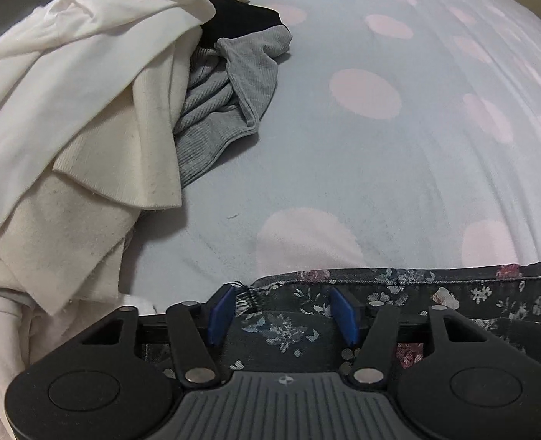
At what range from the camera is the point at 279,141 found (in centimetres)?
20.9

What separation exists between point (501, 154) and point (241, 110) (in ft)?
0.809

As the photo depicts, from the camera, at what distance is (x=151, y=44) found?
0.155 meters

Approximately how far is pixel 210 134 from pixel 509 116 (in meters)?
0.330

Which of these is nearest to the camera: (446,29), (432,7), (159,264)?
(159,264)

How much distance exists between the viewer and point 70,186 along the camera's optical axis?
12.2cm

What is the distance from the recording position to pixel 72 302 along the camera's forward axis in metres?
0.122

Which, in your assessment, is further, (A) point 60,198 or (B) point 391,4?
(B) point 391,4

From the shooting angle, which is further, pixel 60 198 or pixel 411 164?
pixel 411 164

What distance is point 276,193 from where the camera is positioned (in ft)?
0.625

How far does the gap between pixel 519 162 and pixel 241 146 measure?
27.1cm

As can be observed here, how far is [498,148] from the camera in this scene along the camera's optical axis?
21.3 cm

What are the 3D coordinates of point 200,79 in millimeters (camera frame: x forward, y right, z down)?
(213, -58, -115)

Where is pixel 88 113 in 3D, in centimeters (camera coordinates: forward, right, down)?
(12.9, -10.1, -5.9)

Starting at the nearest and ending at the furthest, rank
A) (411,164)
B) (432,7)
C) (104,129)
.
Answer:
(104,129) → (411,164) → (432,7)

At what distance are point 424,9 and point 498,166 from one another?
0.357m

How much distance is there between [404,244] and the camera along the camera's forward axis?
0.174 meters

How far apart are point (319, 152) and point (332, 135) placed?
0.83 inches

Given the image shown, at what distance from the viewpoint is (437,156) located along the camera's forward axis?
20.6 cm

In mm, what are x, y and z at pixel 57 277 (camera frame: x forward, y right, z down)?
(105, -99, 26)

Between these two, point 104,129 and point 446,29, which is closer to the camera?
point 104,129

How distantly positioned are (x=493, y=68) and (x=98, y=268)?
501 mm

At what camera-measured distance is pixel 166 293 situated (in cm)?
16.2
